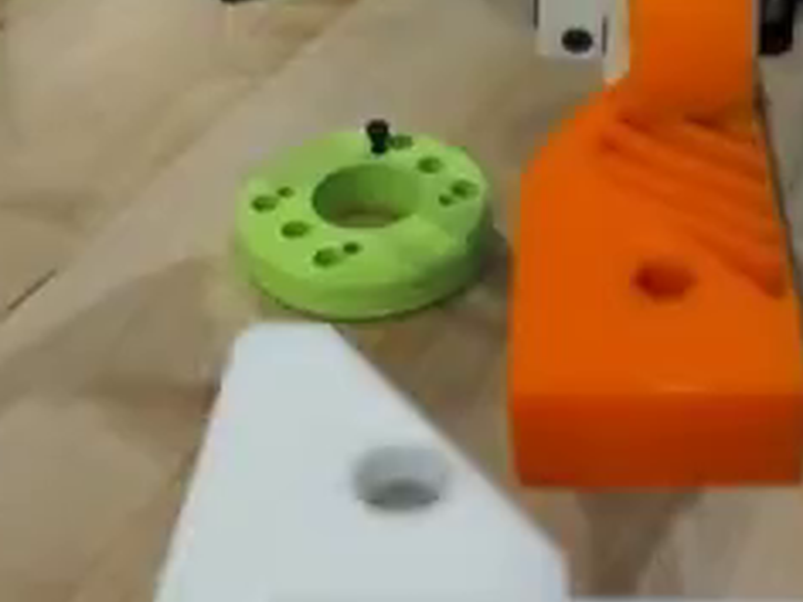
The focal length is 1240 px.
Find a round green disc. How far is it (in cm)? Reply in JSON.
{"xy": [358, 226], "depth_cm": 44.9}
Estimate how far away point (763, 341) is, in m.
0.157
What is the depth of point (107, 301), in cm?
41.9
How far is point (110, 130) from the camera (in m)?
0.498
